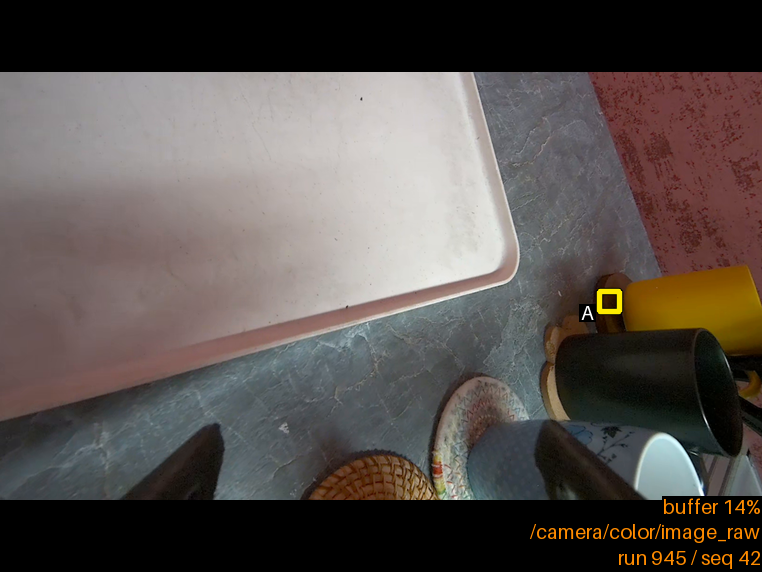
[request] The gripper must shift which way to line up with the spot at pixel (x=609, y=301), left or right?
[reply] right
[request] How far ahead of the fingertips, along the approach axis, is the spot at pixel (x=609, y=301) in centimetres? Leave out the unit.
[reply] 23.9
